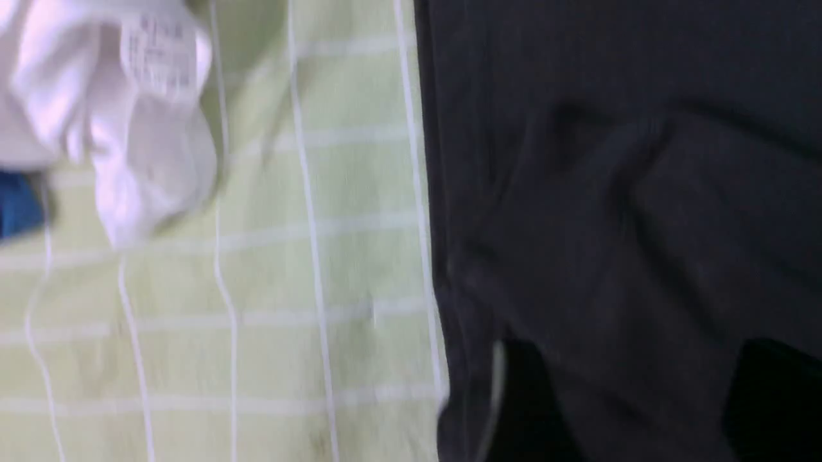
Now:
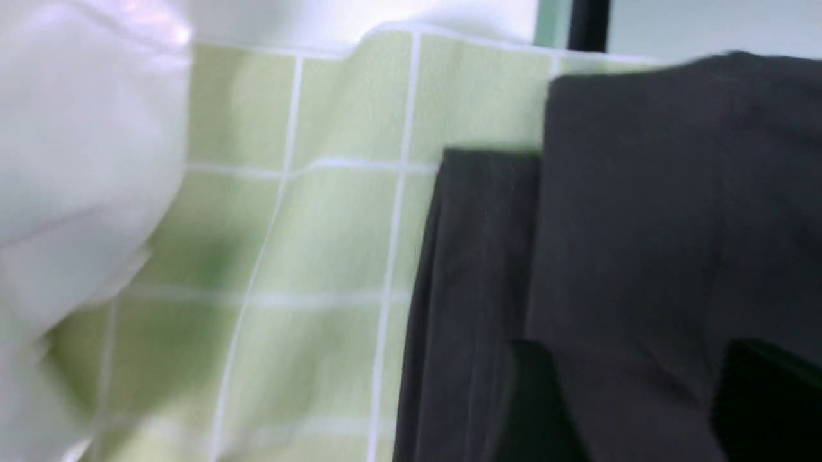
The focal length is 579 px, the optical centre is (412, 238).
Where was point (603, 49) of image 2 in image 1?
out of view
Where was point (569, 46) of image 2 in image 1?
out of view
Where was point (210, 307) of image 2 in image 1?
out of view
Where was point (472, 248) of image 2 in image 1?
out of view
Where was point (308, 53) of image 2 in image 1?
out of view
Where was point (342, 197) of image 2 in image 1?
out of view
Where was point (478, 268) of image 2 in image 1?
out of view
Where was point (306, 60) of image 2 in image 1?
out of view
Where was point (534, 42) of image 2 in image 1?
out of view
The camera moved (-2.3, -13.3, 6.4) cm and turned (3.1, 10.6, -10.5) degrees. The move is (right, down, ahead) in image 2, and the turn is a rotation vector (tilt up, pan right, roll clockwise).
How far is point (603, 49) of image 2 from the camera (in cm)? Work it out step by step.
In image 1: out of view, so can't triangulate
Depth by eye ≈ 18.2 cm
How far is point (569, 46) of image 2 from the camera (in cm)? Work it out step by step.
In image 1: out of view, so can't triangulate
Depth by eye ≈ 18.1 cm
